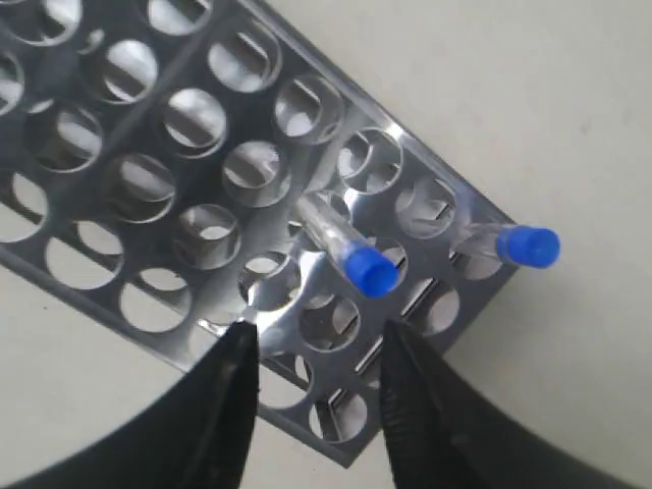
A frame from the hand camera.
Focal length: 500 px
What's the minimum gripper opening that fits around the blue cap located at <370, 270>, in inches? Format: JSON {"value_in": 0.6}
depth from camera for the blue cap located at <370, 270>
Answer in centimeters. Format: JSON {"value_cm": 13.5}
